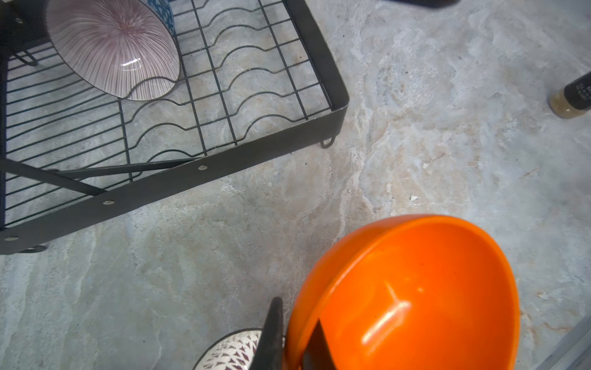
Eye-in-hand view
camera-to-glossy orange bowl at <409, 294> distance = 12.2 cm
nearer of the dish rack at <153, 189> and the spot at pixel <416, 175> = the dish rack at <153, 189>
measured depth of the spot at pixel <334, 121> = 20.7 cm
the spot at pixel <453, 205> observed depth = 24.2 cm
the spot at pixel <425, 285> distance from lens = 11.9 cm
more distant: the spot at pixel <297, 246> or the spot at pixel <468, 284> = the spot at pixel <297, 246>
